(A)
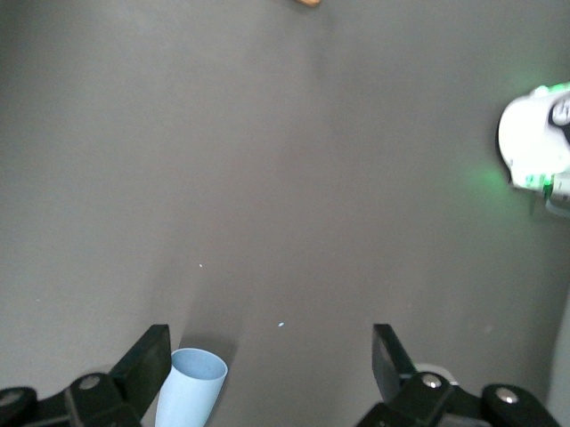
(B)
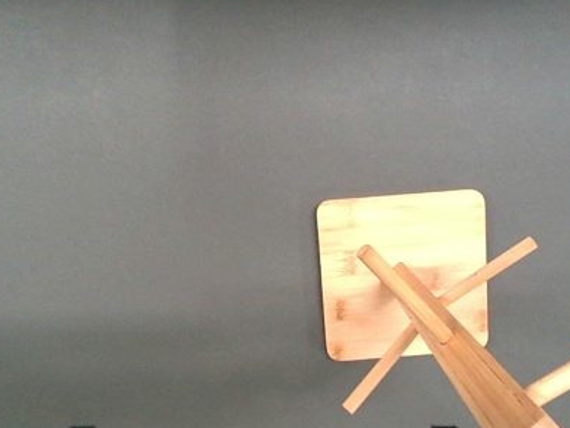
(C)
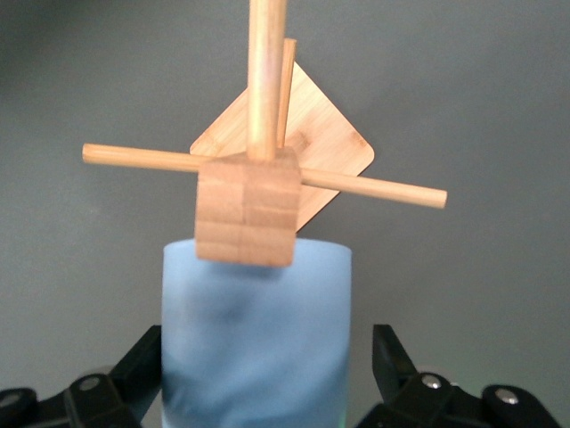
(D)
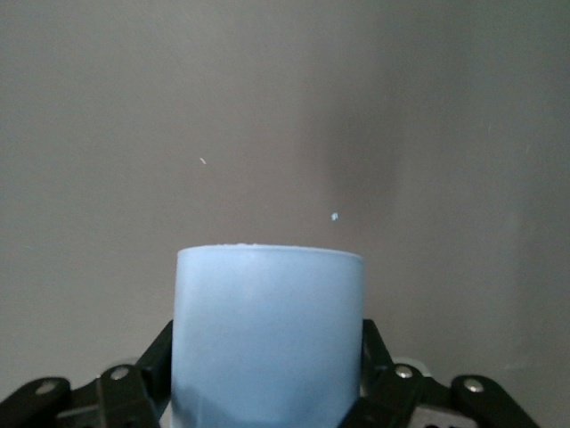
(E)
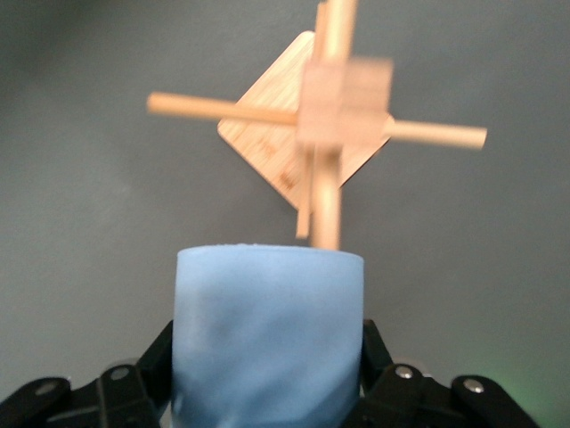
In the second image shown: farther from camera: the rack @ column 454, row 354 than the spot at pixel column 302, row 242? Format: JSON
{"estimate": false}
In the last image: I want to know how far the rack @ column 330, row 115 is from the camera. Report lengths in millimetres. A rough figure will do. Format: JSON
{"estimate_mm": 96}
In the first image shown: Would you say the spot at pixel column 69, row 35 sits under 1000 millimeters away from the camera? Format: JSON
{"estimate": true}
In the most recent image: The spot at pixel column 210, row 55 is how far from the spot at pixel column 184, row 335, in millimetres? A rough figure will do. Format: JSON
{"estimate_mm": 379}
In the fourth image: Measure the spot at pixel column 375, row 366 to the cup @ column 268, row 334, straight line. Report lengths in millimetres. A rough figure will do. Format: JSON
{"estimate_mm": 39}
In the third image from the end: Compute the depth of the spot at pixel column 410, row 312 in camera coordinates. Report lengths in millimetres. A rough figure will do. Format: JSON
{"estimate_mm": 461}
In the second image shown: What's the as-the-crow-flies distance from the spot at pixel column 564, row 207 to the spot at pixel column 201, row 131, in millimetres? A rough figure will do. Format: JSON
{"estimate_mm": 362}
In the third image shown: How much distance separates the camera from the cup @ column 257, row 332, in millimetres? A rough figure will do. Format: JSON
{"estimate_mm": 119}
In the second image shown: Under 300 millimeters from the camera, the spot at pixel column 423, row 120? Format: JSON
{"estimate": false}
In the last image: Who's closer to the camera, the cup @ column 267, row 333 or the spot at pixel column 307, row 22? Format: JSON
{"estimate": "cup @ column 267, row 333"}
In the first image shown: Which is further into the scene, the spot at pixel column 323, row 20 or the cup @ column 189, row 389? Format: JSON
{"estimate": "spot at pixel column 323, row 20"}
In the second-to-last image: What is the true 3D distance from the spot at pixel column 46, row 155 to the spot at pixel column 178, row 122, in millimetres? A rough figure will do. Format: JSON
{"estimate_mm": 141}
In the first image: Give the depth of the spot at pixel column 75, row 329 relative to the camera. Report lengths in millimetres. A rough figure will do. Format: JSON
{"estimate_mm": 450}
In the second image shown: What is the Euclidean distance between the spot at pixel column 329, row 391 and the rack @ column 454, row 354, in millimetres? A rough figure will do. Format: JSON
{"estimate_mm": 286}
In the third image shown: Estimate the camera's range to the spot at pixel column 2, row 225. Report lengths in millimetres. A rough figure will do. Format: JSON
{"estimate_mm": 435}
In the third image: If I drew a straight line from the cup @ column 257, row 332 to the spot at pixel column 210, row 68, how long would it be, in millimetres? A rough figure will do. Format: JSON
{"estimate_mm": 359}
